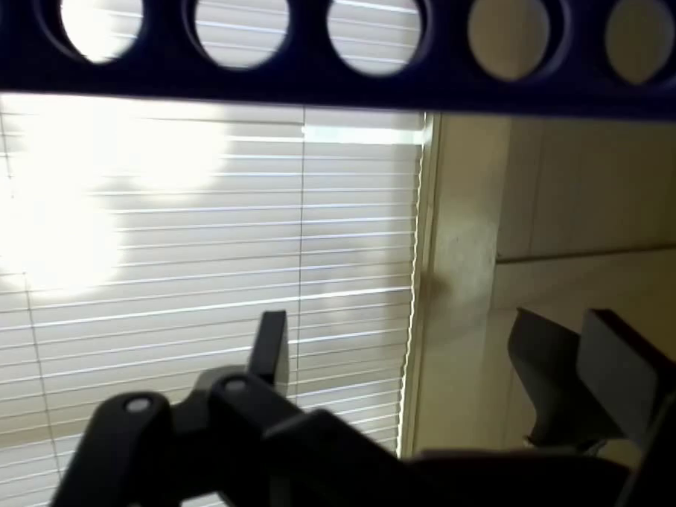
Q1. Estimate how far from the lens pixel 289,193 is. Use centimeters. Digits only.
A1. 69.5

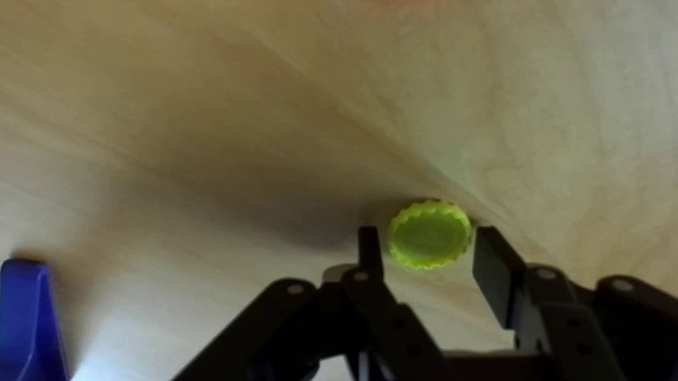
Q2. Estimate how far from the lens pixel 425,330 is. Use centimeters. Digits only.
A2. 9.3

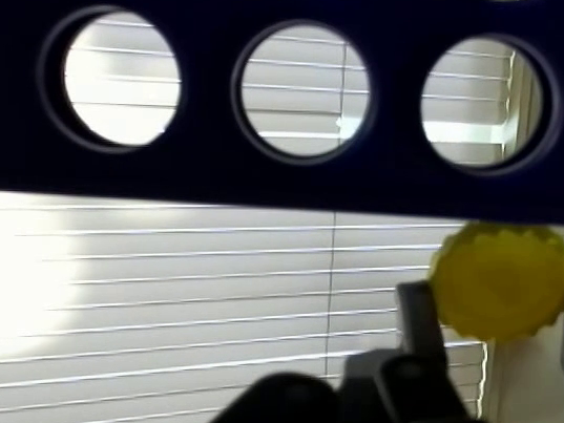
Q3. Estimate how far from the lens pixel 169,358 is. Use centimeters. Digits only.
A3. 69.2

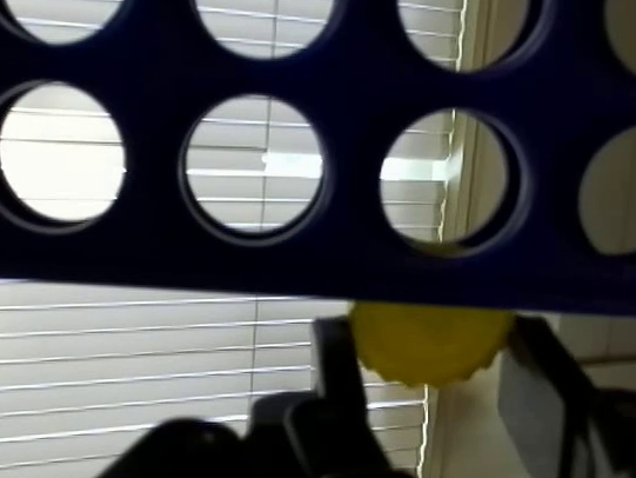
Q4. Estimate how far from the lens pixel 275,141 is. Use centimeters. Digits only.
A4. 70.5

